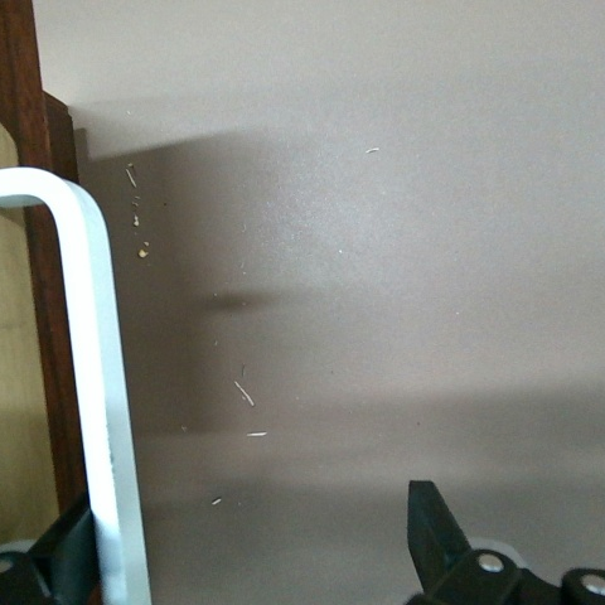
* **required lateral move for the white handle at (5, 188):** left
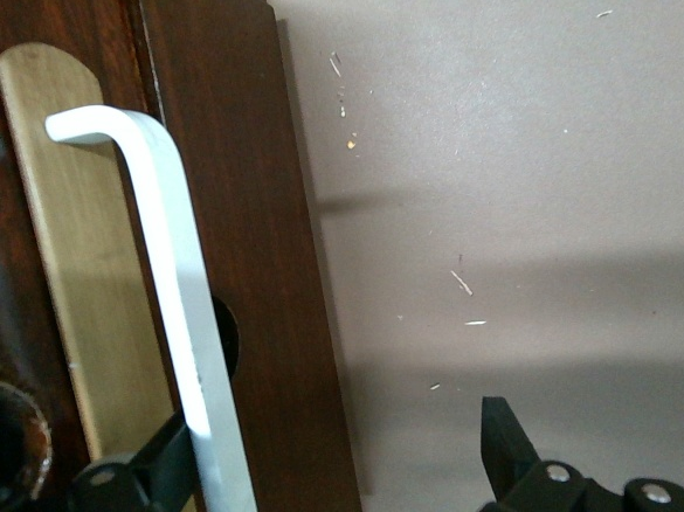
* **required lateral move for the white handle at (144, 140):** left
